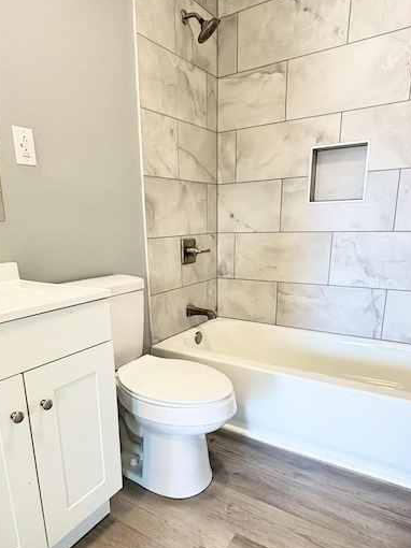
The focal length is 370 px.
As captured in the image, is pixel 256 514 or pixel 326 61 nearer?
pixel 256 514

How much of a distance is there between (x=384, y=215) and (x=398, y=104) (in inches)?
20.2

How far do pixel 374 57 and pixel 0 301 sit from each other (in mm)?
2042

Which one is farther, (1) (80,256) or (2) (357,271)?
(2) (357,271)

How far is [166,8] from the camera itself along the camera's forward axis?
2073 mm

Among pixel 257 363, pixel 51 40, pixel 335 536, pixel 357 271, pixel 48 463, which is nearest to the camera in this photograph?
pixel 48 463

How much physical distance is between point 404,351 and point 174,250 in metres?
1.33

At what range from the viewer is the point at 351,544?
1.22 m

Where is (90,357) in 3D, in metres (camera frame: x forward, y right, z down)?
(1.12, -0.36, 0.26)

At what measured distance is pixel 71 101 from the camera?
5.26 feet

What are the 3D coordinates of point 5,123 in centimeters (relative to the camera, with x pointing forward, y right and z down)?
(136, -71, -52)

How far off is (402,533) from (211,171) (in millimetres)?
2097

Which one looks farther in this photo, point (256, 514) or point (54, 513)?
point (256, 514)

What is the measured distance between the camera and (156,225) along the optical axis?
6.69ft

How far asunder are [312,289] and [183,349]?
34.1 inches

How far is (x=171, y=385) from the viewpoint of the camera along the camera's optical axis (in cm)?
141

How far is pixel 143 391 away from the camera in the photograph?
1.36 meters

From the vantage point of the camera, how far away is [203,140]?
2.40 meters

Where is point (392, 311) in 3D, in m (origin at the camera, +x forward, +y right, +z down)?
(2.06, 0.99, 0.22)

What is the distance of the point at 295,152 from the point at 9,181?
155cm

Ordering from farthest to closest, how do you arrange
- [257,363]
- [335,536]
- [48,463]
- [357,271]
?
[357,271], [257,363], [335,536], [48,463]

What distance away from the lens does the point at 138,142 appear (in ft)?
6.35

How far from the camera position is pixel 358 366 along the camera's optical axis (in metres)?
2.08
